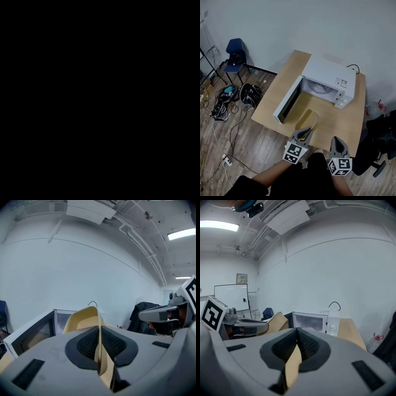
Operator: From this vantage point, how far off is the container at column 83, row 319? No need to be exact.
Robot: around 16 cm
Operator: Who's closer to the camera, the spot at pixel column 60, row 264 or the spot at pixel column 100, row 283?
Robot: the spot at pixel column 60, row 264
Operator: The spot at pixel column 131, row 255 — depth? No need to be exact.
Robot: around 150 cm
